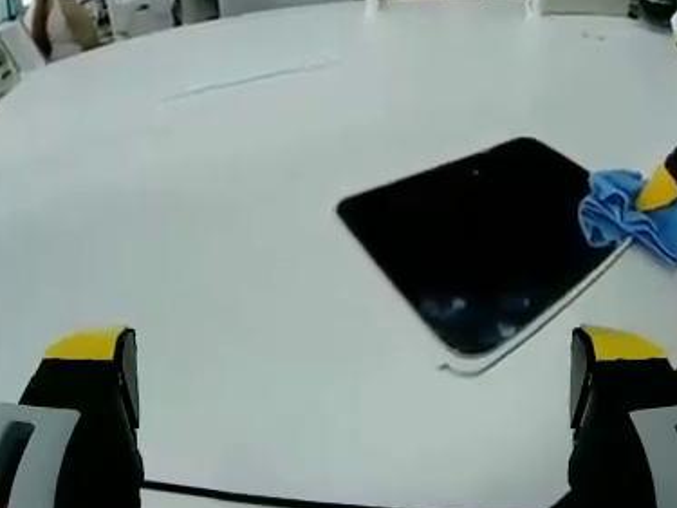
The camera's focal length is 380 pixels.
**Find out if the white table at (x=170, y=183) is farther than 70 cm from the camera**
no

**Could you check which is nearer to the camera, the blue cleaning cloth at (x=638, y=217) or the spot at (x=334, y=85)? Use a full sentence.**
In the comparison between the blue cleaning cloth at (x=638, y=217) and the spot at (x=334, y=85), the closer to the camera is the blue cleaning cloth at (x=638, y=217).

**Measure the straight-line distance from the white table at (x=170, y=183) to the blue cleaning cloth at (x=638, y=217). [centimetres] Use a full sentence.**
The blue cleaning cloth at (x=638, y=217) lies at a distance from the white table at (x=170, y=183) of about 41.9 cm.

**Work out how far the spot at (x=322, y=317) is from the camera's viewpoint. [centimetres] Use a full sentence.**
The distance between the lens and the spot at (x=322, y=317) is 23.3 cm.

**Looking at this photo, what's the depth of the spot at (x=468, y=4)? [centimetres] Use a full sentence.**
The estimated depth of the spot at (x=468, y=4) from the camera is 105.7 cm.

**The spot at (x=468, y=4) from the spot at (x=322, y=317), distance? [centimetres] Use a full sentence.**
The direct distance between the spot at (x=468, y=4) and the spot at (x=322, y=317) works out to 129.2 cm.

